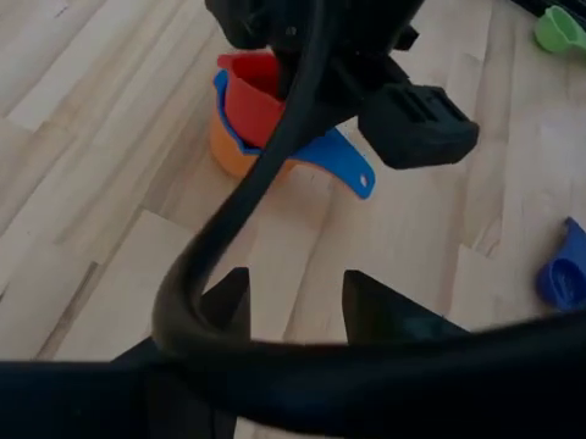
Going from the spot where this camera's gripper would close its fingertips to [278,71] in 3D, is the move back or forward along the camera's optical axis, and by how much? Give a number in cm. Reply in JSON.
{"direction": "forward", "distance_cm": 13.6}

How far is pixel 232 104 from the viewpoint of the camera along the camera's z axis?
26.5cm

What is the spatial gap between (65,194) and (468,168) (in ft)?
1.277

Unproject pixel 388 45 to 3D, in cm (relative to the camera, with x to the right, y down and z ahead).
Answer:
(4.8, -8.8, 20.4)

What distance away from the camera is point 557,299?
0.387 metres

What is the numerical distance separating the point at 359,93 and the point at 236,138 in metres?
0.115

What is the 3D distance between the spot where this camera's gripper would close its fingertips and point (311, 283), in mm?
212

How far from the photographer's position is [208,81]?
1.168 feet

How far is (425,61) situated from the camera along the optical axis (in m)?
0.479

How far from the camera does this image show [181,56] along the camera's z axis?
355 mm

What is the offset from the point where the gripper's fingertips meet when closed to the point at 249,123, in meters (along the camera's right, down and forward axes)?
(-0.032, -0.084, 0.154)

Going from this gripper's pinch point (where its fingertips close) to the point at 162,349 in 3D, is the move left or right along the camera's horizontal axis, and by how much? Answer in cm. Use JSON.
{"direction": "left", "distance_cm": 2.4}

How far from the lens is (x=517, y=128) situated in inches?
19.40

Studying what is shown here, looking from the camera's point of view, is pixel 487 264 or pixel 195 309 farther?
pixel 487 264

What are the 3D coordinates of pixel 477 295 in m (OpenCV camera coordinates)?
(0.171, 0.071, 0.376)

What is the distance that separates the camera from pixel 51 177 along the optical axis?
0.905ft

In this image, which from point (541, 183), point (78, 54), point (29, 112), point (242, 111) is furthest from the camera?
point (541, 183)

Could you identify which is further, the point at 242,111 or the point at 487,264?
the point at 487,264

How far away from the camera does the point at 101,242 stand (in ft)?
0.894

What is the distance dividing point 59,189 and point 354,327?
25.9 cm

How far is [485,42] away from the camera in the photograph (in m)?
0.539

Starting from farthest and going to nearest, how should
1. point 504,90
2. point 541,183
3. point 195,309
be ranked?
point 504,90, point 541,183, point 195,309

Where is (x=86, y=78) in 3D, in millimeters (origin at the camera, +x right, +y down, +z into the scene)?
(-170, -116, 313)

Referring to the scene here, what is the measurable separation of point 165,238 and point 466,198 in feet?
1.002

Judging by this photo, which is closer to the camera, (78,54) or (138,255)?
(138,255)

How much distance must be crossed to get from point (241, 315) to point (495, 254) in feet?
1.264

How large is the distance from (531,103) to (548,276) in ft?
0.816
